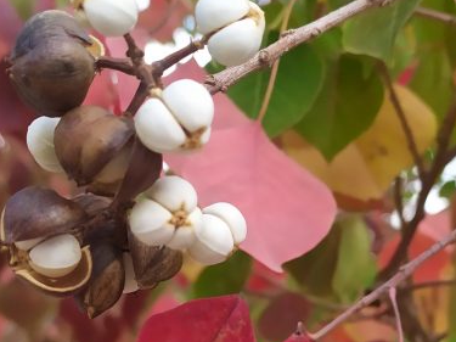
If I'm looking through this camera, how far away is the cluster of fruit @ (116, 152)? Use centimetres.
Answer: 18
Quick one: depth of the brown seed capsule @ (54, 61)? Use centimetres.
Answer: 18
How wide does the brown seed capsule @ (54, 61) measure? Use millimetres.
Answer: 13
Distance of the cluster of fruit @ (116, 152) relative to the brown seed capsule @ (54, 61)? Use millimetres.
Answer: 14
